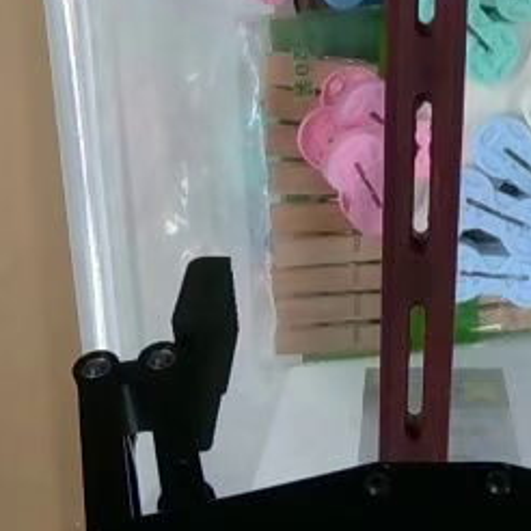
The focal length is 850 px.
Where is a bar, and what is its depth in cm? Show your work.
Position in the image: (428, 89)
Edges: (383, 77), (462, 78)
Size in pixels = √((462 − 383)² + (78 − 77)²) = 79 px
True size ≈ 1.8 cm
Depth = focal length × true size / size in pixels = 850 × 1.8 / 79 = 19.4 cm
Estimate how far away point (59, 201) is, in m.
0.442
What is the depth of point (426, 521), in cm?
11.5
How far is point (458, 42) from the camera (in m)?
0.189
